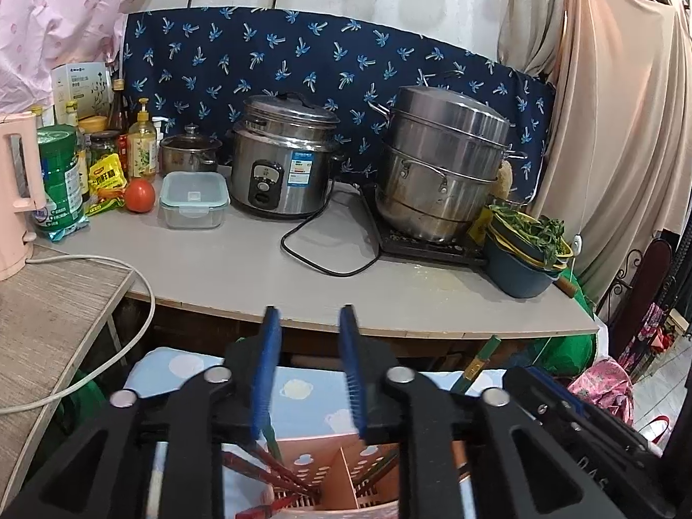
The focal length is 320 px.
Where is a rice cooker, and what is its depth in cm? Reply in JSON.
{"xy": [282, 160], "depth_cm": 65.4}
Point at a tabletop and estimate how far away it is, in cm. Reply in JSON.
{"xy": [256, 268], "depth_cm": 55.6}
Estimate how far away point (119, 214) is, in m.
0.626
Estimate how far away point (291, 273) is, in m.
0.564
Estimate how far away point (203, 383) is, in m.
0.073
